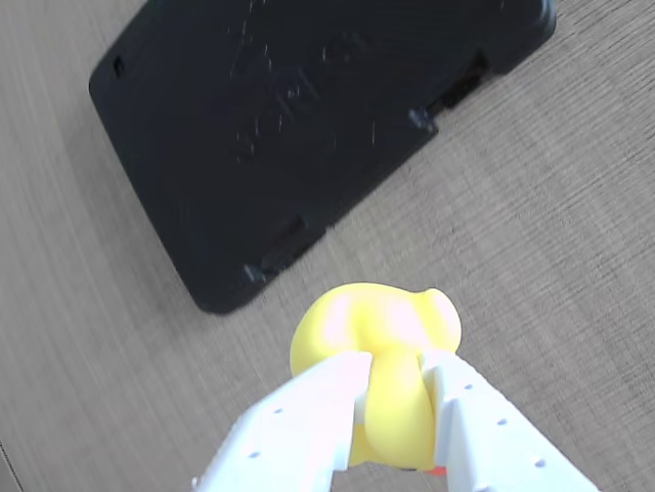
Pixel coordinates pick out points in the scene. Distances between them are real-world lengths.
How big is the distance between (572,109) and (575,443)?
0.120 meters

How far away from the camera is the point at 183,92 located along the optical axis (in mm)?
221

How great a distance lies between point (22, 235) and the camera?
0.994ft

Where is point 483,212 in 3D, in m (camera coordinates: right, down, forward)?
(0.039, -0.010, 0.190)

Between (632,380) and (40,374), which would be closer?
(632,380)

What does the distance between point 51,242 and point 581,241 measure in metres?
0.284

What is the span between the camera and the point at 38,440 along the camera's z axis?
12.99 inches

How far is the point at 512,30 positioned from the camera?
166mm

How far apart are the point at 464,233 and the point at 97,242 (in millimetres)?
191

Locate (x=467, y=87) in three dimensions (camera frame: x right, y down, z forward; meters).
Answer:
(0.034, -0.053, 0.183)

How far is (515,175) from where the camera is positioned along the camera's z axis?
7.24 inches

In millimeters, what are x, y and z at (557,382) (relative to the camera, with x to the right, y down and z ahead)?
(67, 50, 186)

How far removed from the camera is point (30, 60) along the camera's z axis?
29.2cm

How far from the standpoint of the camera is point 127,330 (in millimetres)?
263

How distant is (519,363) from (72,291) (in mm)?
243

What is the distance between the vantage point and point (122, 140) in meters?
0.239

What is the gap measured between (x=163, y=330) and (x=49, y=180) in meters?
0.125

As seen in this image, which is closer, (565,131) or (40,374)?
(565,131)

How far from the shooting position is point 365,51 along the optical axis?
0.609 ft

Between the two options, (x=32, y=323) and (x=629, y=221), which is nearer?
(x=629, y=221)

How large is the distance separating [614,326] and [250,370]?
15.1cm
